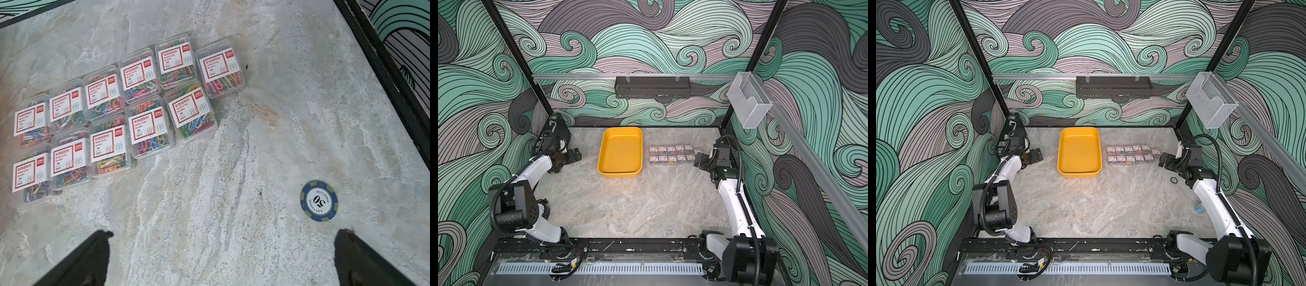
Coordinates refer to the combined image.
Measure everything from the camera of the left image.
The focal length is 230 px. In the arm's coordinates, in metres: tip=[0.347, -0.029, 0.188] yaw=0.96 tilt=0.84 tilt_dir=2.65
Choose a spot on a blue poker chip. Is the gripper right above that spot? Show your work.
Blue poker chip: at (318, 201)
Going straight down, the gripper lands at: (239, 221)
Gap right in the image ≈ 0.090 m
Gap up in the image ≈ 0.021 m
Image right, in the arm's axes = (cos(yaw), sin(yaw)) = (cos(0.96), sin(0.96)) = (0.574, 0.819)
Image up, in the arm's axes = (-sin(yaw), cos(yaw)) = (-0.819, 0.574)
Move = gap right × image right + gap up × image up = 0.090 × (0.574, 0.819) + 0.021 × (-0.819, 0.574) = (0.034, 0.086) m
Target = tip + move = (0.347, -0.029) + (0.034, 0.086) = (0.381, 0.057) m
Distance to move = √(0.034² + 0.086²) = 0.092 m
Lined up (within 0.02 m)? 0.092 ≥ 0.02, so no
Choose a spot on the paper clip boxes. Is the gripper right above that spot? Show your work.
Paper clip boxes: at (148, 126)
Going straight down, the gripper lands at: (239, 221)
Gap right in the image ≈ -0.112 m
Gap up in the image ≈ 0.104 m
Image right, in the arm's axes = (cos(yaw), sin(yaw)) = (cos(0.96), sin(0.96)) = (0.574, 0.819)
Image up, in the arm's axes = (-sin(yaw), cos(yaw)) = (-0.819, 0.574)
Move = gap right × image right + gap up × image up = -0.112 × (0.574, 0.819) + 0.104 × (-0.819, 0.574) = (-0.149, -0.032) m
Target = tip + move = (0.347, -0.029) + (-0.149, -0.032) = (0.198, -0.061) m
Distance to move = √((-0.149)² + (-0.032)²) = 0.152 m
Lined up (within 0.02 m)? 0.152 ≥ 0.02, so no
